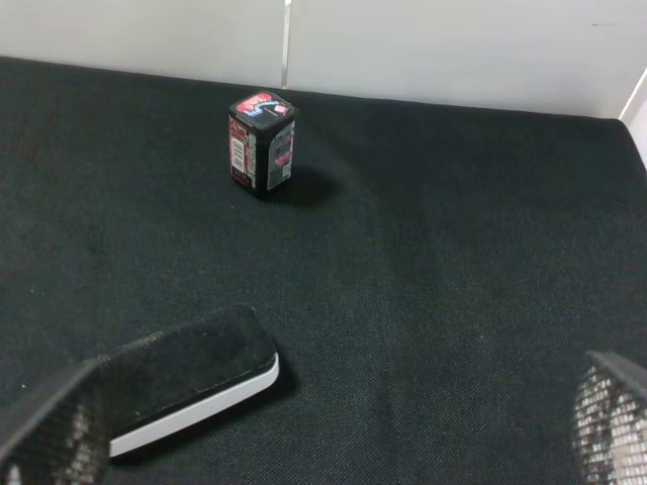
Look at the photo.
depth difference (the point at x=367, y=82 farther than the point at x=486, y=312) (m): 0.205
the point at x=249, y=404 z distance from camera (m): 0.404
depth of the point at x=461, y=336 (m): 0.462
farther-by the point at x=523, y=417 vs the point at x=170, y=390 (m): 0.056
